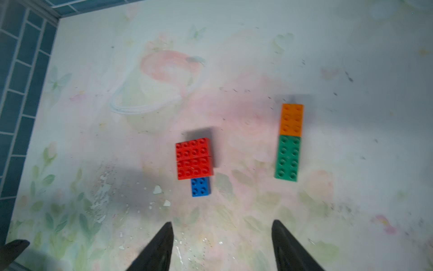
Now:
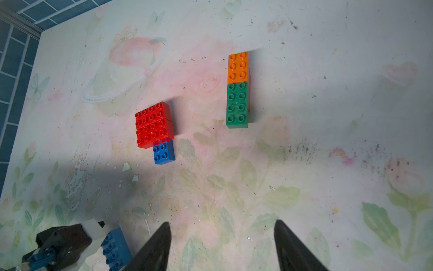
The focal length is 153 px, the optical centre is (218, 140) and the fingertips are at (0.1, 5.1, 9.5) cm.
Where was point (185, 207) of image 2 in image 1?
[220, 243]
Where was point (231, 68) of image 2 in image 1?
[284, 118]
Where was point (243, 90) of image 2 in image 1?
[296, 146]
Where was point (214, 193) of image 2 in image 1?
[250, 235]
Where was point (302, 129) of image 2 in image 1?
[347, 189]
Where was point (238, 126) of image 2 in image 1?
[285, 179]
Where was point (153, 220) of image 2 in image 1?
[185, 249]
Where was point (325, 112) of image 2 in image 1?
[373, 177]
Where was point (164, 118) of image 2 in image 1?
[207, 155]
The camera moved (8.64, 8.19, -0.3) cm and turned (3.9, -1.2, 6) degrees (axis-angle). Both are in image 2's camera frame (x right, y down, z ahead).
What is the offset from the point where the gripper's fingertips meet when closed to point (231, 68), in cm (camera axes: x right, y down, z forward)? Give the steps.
In image 1: (284, 118)
Lens distortion: small
Without the rotation = (284, 118) rotated by (-3.9, 1.2, -6) degrees = (285, 121)
Shift in x = 285 - 231 = 54 px
Pixels from centre = 285 - 218 = 67 px
Depth = (focal length × move right - pixels from centre × move ahead) / shift = (153 × 8.64 - 67 × (-0.3)) / 54 = (1321.92 - (-20.1)) / 54 = 1342.02 / 54 = 24.9 cm
Right of the camera ≈ 2.1 cm
Down from the camera ≈ -10.9 cm
From the fingertips = (right, down, depth) - fingertips = (2.1, -10.9, 24.9) - (0.1, 5.1, 9.5) = (2.0, -16.0, 15.4) cm
If I closed now, would that point be between the fingertips? no
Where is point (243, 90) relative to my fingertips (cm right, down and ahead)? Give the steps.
In image 1: (296, 146)
Lens distortion: small
Without the rotation = (296, 146) rotated by (-3.9, 1.2, -6) degrees = (301, 148)
Shift in x = 301 - 243 = 58 px
Pixels from centre = 301 - 218 = 83 px
Depth = (focal length × move right - pixels from centre × move ahead) / shift = (153 × 8.64 - 83 × (-0.3)) / 58 = (1321.92 - (-24.9)) / 58 = 1346.82 / 58 = 23.2 cm
Right of the camera ≈ 3.8 cm
Down from the camera ≈ -7.1 cm
From the fingertips = (right, down, depth) - fingertips = (3.8, -7.1, 23.2) - (0.1, 5.1, 9.5) = (3.7, -12.2, 13.7) cm
If I closed now, would that point be between the fingertips? no
